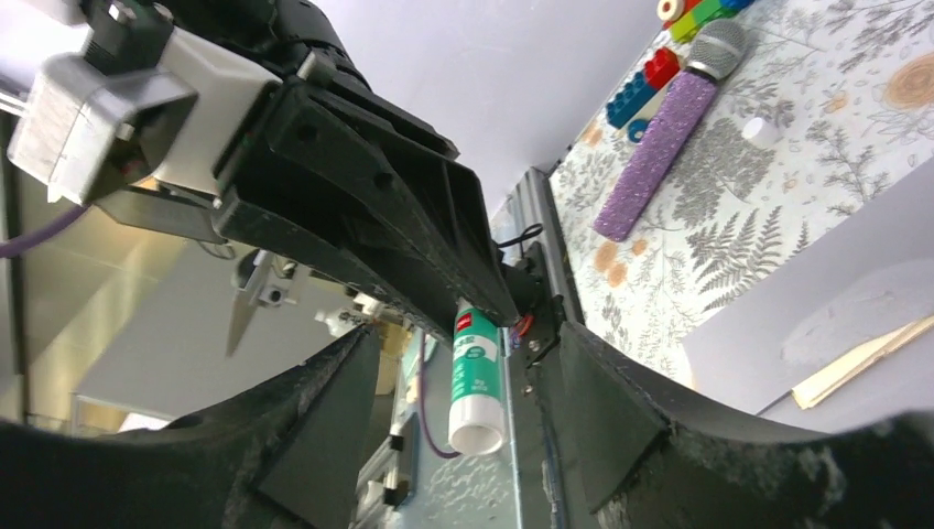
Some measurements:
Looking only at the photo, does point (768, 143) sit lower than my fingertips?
no
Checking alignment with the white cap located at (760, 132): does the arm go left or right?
right
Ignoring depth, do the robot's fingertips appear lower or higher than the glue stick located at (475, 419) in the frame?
higher
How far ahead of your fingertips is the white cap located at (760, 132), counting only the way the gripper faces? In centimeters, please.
25.5
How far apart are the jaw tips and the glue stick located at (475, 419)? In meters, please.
0.034
